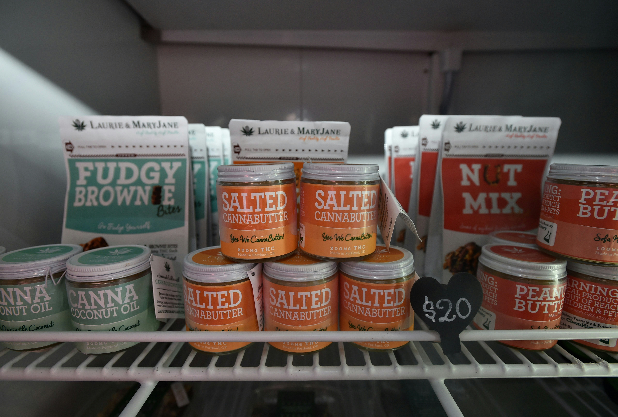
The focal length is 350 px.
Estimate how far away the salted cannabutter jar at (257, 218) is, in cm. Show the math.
Opposite edges: (258, 163), (258, 262)
Physical size ≈ 7.5 cm
Apparent size = 262 − 163 = 99 px
Distance = focal length × physical size ÷ apparent size = 350 × 7.5 ÷ 99 = 26.5 cm
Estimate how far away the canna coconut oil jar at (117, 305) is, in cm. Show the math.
Opposite edges: (111, 245), (111, 352)
Physical size ≈ 8.1 cm
Apparent size = 352 − 245 = 107 px
Distance = focal length × physical size ÷ apparent size = 350 × 8.1 ÷ 107 = 26.5 cm
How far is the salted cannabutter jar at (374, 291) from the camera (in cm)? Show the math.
Opposite edges: (379, 244), (379, 349)
Physical size ≈ 7.9 cm
Apparent size = 349 − 244 = 105 px
Distance = focal length × physical size ÷ apparent size = 350 × 7.9 ÷ 105 = 26.3 cm
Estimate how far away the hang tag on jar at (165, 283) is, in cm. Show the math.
Opposite edges: (165, 257), (168, 318)
Physical size ≈ 5.2 cm
Apparent size = √((168 − 165)² + (318 − 257)²) = 61 px
Distance = focal length × physical size ÷ apparent size = 350 × 5.2 ÷ 61 = 29.8 cm
